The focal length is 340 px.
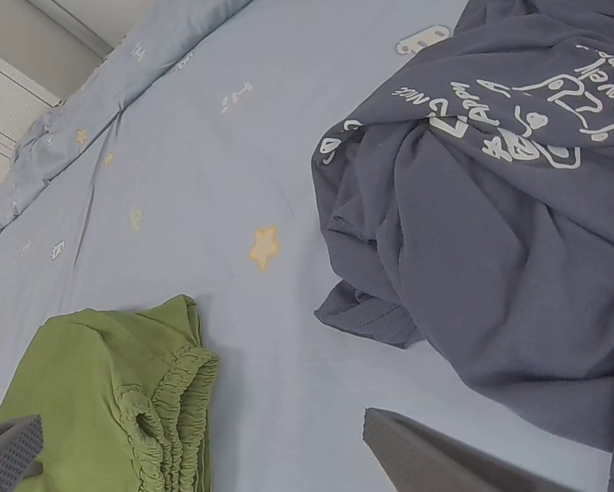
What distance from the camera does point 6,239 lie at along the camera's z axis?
0.724m

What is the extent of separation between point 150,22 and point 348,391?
0.732m

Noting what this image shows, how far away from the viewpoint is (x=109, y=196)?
1.493 ft

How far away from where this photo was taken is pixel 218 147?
0.363 m

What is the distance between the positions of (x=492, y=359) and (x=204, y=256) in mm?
231

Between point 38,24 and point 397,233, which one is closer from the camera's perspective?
point 397,233

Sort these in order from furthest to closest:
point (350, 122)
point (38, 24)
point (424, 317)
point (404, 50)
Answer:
point (38, 24)
point (404, 50)
point (350, 122)
point (424, 317)

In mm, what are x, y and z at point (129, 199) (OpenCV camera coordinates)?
(-234, -65, 417)

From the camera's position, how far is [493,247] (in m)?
0.163

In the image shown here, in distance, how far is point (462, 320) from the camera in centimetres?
15.2

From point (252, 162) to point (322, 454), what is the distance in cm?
25.1

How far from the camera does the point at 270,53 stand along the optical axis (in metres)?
0.405

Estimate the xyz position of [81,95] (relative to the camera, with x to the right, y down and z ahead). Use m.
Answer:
(-0.520, -0.377, 0.670)

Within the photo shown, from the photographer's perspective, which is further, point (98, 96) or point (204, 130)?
point (98, 96)

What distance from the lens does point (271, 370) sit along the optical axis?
218 millimetres

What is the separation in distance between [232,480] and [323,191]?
0.202 m

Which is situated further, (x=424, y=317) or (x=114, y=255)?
(x=114, y=255)

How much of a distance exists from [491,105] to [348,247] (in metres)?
0.119

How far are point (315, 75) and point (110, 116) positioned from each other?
1.625 feet

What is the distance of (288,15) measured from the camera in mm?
431

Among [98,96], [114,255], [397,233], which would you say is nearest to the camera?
[397,233]

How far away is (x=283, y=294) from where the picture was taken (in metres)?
0.242

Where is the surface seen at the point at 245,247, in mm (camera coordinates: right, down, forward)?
(-49, 1, 277)
